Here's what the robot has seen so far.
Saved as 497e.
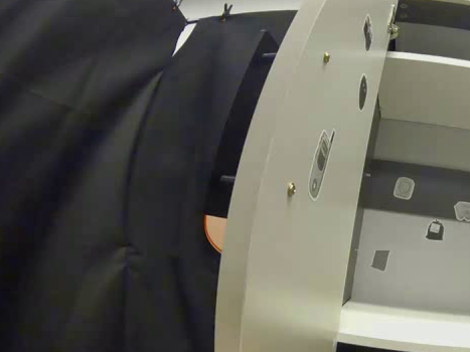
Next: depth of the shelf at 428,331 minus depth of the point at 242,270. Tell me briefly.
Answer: 20.7 cm behind.
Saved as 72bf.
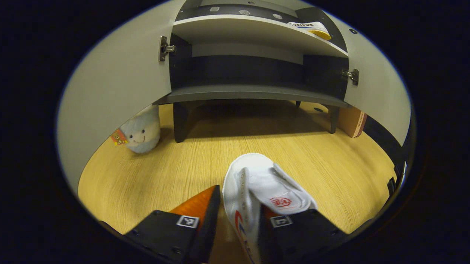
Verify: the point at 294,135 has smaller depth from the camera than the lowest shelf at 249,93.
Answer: no
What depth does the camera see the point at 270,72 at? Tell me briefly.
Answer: About 55.2 cm from the camera.
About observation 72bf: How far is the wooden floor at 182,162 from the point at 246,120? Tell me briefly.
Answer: approx 26.6 cm
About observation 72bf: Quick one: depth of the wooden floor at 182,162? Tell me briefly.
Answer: Close to 24.8 cm.
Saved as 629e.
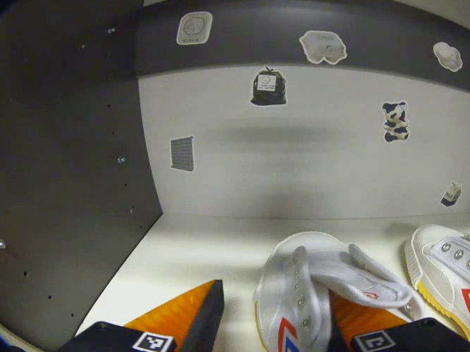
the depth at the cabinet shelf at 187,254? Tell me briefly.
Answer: It's roughly 22.2 cm from the lens.
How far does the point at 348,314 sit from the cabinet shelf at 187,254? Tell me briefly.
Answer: Just about 17.7 cm.
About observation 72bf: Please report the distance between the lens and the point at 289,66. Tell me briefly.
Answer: Around 51.3 cm.
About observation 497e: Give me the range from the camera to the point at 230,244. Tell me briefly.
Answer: Approximately 13.3 cm.
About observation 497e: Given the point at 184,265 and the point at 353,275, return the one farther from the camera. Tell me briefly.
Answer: The point at 184,265 lies farther out.
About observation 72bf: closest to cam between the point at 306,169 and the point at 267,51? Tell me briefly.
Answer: The point at 306,169 is closest.
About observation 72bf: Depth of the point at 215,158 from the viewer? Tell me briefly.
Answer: I'd estimate 26.8 cm.
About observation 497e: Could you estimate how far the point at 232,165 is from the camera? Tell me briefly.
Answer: Close to 100.9 cm.
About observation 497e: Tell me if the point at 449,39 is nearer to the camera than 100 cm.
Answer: yes
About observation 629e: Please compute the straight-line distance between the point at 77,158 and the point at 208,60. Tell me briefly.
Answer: Straight line: 17.3 cm.
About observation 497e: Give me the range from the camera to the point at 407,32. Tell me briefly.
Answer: It's 55.1 cm away.
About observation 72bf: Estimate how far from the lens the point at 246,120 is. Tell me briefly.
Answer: The depth is 41.9 cm.
